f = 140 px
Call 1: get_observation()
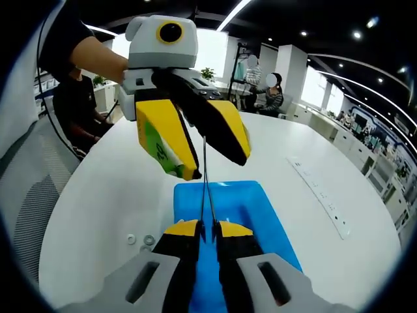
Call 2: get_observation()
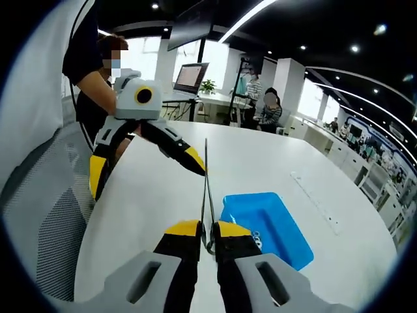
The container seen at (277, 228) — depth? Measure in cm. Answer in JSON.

{"result_cm": 22.6}

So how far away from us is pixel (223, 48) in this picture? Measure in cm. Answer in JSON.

{"result_cm": 328.4}

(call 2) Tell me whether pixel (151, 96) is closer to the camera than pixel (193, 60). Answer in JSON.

{"result": true}

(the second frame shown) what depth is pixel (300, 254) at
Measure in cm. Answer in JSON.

{"result_cm": 15.3}

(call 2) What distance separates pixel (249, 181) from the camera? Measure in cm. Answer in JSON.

{"result_cm": 36.8}

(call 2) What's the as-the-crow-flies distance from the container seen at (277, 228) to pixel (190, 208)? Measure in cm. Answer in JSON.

{"result_cm": 18.1}

